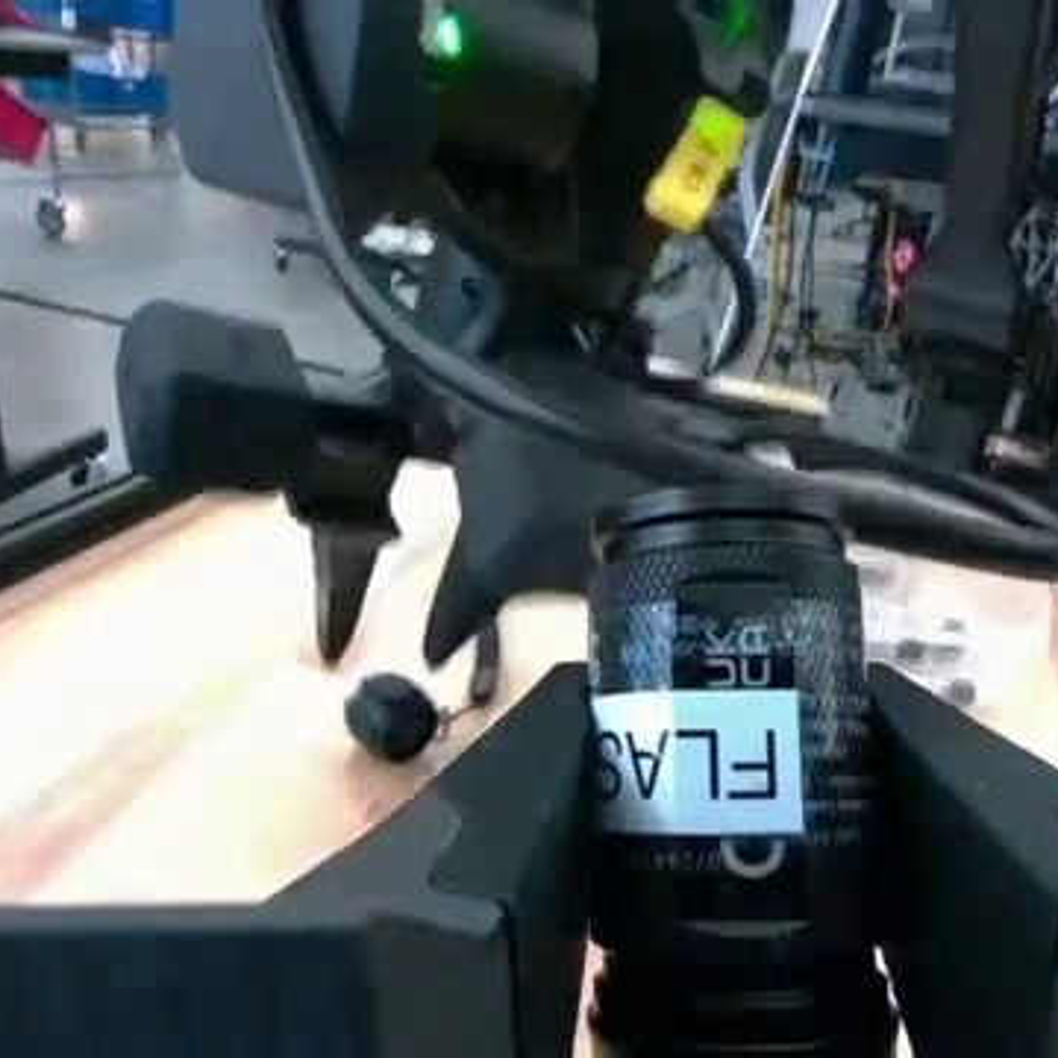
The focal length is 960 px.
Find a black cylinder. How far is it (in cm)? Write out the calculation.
Pixel: (733, 762)
Opposite edges: (596, 774), (872, 772)
Size in the image = sqrt((872 - 596)^2 + (774 - 772)^2) = 276 px
Physical size: about 2.5 cm
Distance from the camera = focal length * physical size / size in the image = 960 * 2.5 / 276 = 8.7 cm
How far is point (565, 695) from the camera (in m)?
0.096
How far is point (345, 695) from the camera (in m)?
0.356
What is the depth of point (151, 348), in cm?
22.5
